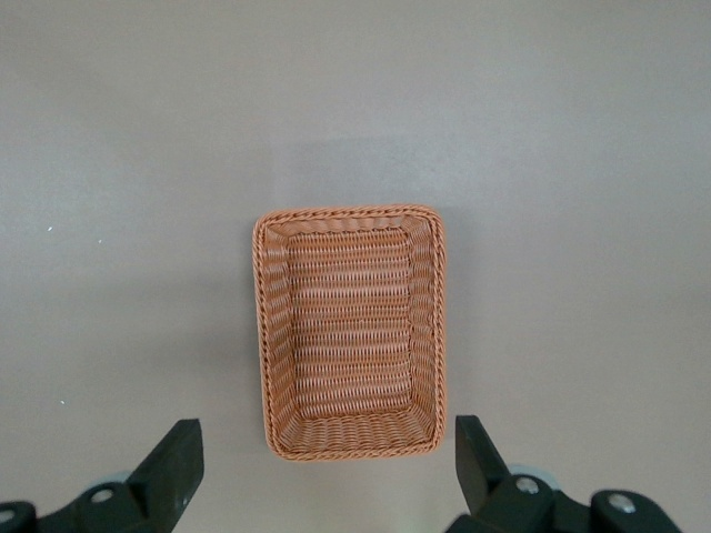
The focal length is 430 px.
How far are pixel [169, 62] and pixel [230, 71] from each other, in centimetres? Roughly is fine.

~8 cm

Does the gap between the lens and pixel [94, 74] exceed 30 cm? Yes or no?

yes

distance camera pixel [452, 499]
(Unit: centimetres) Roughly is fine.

~65 cm

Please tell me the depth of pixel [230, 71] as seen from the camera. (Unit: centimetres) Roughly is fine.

~57 cm

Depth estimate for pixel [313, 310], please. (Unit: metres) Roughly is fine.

~0.61 m

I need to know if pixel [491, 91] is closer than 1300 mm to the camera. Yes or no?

yes

